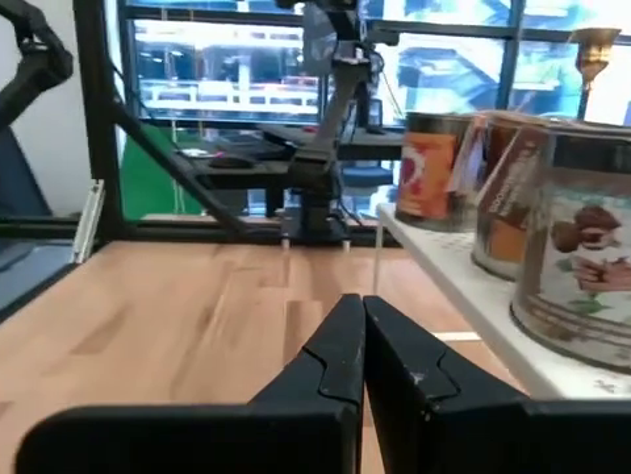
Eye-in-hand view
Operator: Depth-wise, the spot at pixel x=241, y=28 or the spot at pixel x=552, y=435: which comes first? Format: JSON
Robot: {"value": "spot at pixel x=552, y=435"}
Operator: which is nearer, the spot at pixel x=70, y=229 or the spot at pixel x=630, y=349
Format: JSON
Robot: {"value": "spot at pixel x=630, y=349"}
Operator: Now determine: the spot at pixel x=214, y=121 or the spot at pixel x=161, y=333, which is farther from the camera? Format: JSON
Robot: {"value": "spot at pixel x=214, y=121"}
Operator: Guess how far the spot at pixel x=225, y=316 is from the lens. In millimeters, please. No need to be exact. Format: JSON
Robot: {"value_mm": 513}
